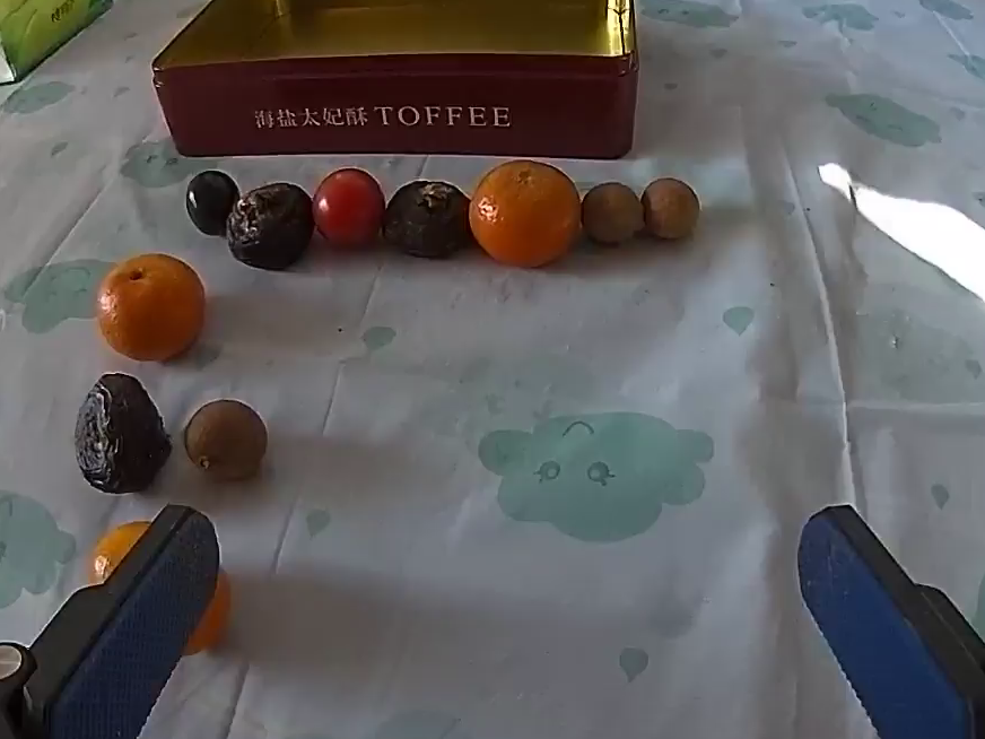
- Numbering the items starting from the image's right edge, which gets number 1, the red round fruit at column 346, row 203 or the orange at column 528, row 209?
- the orange
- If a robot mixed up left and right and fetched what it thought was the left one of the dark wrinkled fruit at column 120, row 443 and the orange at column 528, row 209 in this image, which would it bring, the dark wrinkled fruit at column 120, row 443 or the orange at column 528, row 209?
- the orange
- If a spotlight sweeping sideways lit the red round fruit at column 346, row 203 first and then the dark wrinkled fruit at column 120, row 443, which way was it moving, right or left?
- left
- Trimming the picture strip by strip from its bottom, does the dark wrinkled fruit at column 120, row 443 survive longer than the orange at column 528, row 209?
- no
